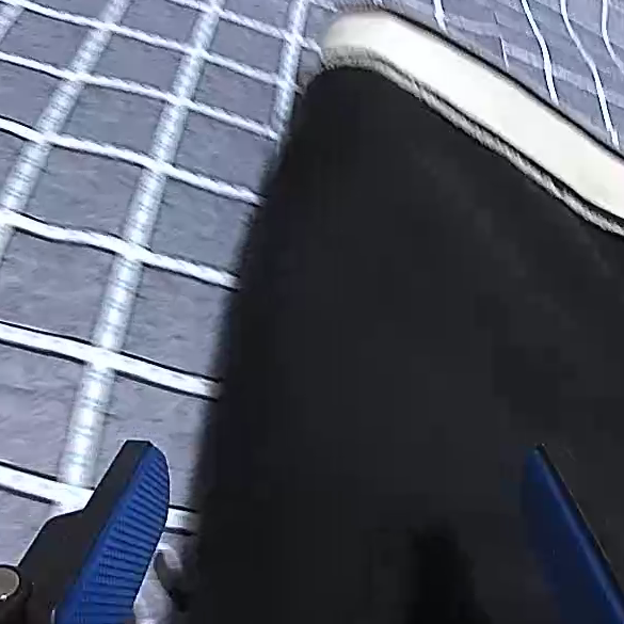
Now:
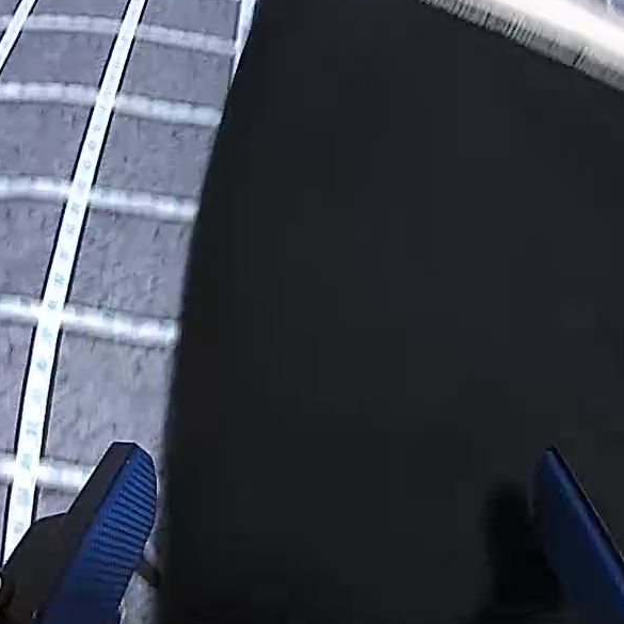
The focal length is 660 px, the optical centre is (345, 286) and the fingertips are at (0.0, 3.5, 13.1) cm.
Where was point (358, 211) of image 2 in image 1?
[386, 303]
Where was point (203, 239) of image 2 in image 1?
[242, 309]
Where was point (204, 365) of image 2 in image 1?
[238, 416]
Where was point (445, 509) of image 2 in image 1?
[443, 564]
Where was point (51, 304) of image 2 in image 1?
[103, 349]
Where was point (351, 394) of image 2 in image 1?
[371, 459]
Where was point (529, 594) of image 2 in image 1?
out of view
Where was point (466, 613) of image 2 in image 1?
out of view
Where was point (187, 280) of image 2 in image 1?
[226, 344]
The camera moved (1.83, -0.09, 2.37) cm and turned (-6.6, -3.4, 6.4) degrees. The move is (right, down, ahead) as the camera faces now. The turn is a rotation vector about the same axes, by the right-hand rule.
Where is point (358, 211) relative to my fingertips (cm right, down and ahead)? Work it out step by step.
Same point in image 1: (386, 303)
Lens distortion: small
Without the rotation = (386, 303) rotated by (6.6, 3.4, -6.4) degrees = (423, 220)
Parallax in x = 423 - 358 = 65 px
Pixels from centre = 423 - 345 = 78 px
Depth = (focal length * move right - pixels from centre * move ahead) / parallax = (660 * 1.83 - 78 * 2.37) / 65 = (1207.8 - 184.86) / 65 = 1022.94 / 65 = 15.7 cm
Right of the camera = (x - centre x) * depth / focal length = (358 - 345) * 15.7 / 660 = 0.3 cm
Down from the camera = (y - centre y) * depth / focal length = (211 - 286) * 15.7 / 660 = -1.8 cm
Offset = (right, down, depth) - fingertips = (0.3, -1.8, 15.7) - (0.0, 3.5, 13.1) = (0.3, -5.3, 2.6) cm
Between the fingers? no
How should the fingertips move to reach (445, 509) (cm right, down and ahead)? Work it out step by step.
Same point in image 1: (443, 564)
Lens distortion: too large to triangulate
Depth ~ 13.4 cm
Right of the camera ~ 2.1 cm
Down from the camera ~ 4.8 cm
Offset = (right, down, depth) - fingertips = (2.1, 4.8, 13.4) - (0.0, 3.5, 13.1) = (2.1, 1.3, 0.3) cm
Between the fingers? maybe
